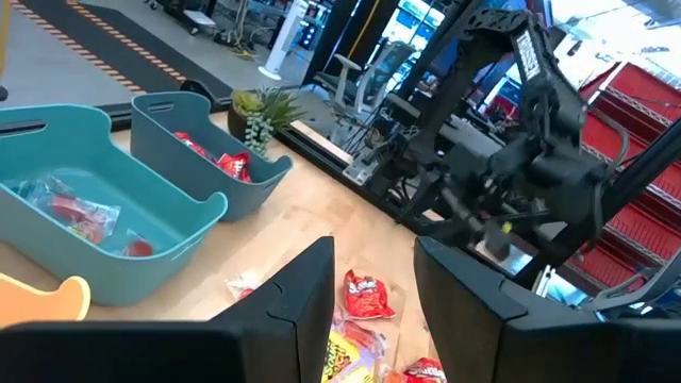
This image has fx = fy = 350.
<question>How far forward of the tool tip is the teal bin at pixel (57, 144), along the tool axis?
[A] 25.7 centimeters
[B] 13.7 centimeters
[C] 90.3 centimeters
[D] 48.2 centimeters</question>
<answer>[A] 25.7 centimeters</answer>
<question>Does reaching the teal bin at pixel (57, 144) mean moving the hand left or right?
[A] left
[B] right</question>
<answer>[A] left</answer>
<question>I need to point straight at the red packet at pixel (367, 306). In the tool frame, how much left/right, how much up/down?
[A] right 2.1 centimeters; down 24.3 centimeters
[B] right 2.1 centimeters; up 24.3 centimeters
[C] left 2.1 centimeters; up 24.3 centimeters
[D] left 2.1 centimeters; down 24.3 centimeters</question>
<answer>[A] right 2.1 centimeters; down 24.3 centimeters</answer>
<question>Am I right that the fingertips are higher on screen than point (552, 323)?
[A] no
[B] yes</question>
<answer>[B] yes</answer>
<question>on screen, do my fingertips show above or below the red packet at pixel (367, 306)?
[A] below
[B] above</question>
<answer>[B] above</answer>
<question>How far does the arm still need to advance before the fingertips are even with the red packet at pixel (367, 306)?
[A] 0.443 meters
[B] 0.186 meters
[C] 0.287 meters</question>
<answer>[C] 0.287 meters</answer>
